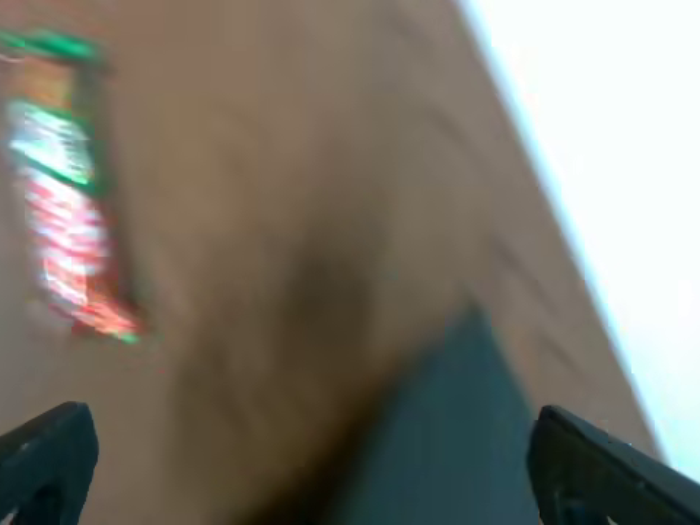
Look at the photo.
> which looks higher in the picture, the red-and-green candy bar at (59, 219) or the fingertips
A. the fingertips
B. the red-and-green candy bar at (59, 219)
B
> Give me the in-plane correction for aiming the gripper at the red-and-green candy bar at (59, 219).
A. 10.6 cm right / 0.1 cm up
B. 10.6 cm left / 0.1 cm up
B
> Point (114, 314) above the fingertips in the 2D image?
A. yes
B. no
A
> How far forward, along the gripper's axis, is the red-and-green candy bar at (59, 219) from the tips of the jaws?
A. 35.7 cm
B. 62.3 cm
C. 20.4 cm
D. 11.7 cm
D
